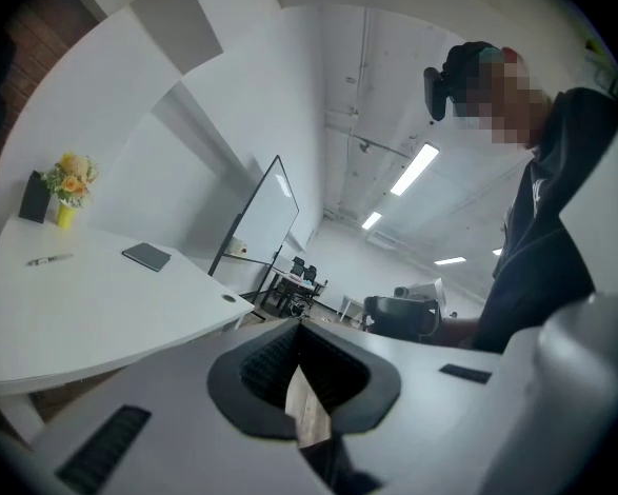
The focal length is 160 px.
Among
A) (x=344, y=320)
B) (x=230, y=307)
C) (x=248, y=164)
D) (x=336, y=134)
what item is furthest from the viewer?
(x=344, y=320)

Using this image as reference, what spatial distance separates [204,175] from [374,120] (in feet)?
7.30

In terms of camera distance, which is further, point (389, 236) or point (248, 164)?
point (389, 236)

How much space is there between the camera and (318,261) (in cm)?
535.1

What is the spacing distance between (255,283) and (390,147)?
127.41 inches

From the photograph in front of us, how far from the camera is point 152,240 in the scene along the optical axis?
722 mm

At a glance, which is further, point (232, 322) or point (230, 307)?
point (232, 322)

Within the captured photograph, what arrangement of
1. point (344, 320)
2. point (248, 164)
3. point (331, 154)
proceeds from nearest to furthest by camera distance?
1. point (248, 164)
2. point (331, 154)
3. point (344, 320)

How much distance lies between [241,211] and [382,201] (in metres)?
3.42

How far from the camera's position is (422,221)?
3.65 metres

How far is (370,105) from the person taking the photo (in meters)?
1.57

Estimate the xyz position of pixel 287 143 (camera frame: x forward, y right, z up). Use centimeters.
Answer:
(145.8, -20.6, 108.2)

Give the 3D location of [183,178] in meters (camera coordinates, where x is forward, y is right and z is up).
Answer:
(0.766, -0.773, 0.431)

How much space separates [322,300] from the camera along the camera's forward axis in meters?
5.13

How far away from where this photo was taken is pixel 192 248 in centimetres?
109.0

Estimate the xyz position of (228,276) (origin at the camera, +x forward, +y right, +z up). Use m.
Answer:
(1.810, -0.990, -0.366)

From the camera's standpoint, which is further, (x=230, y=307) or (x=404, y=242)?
(x=404, y=242)

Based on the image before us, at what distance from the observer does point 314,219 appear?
4.43 meters

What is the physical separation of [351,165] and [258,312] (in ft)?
10.67

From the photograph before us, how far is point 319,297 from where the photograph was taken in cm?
516.4

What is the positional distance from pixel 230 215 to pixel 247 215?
14.37 inches

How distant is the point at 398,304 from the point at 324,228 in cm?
544.0

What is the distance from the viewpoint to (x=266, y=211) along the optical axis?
139.6cm
